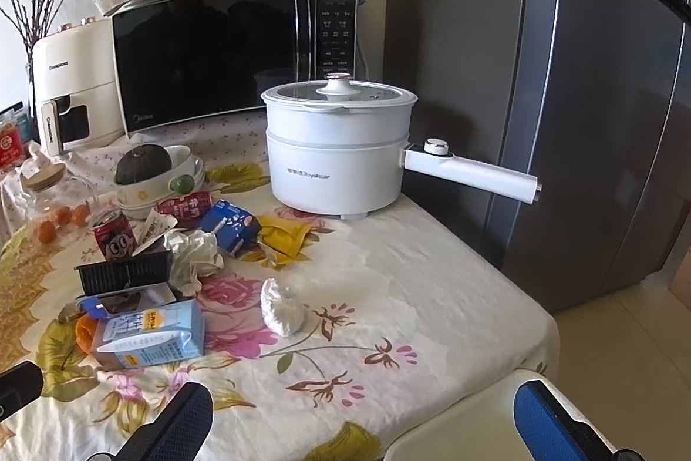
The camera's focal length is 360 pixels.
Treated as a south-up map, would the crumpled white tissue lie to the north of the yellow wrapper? yes
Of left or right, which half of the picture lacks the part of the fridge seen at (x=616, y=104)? left
